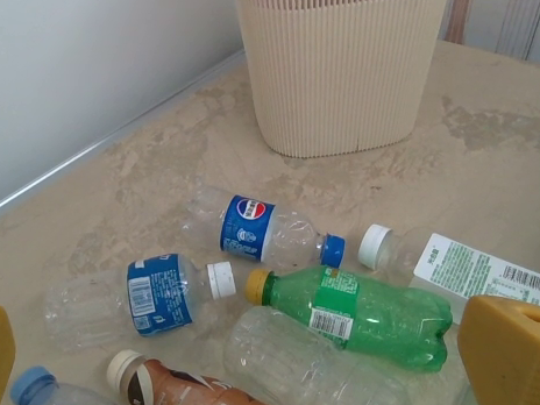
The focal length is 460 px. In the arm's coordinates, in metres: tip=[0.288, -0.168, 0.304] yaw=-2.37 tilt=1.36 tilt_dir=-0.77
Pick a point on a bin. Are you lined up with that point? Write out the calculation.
Bin: pixel (348, 52)
Going straight down, the gripper lands: below the image
Offset right in the image ≈ 0.103 m
Offset up in the image ≈ 0.373 m
Image right, in the arm's axes = (cos(yaw), sin(yaw)) = (cos(-2.37), sin(-2.37)) = (-0.717, -0.697)
Image up, in the arm's axes = (-sin(yaw), cos(yaw)) = (0.697, -0.717)
Move = offset right * image right + offset up * image up = 0.103 * (-0.717, -0.697) + 0.373 * (0.697, -0.717) = (0.186, -0.339) m
Goal = tip + move = (0.288, -0.168) + (0.186, -0.339) = (0.474, -0.507) m
Length of the move = sqrt(0.186^2 + (-0.339)^2) = 0.387 m
Lined up (within 0.02 m)? 0.387 >= 0.02, so no
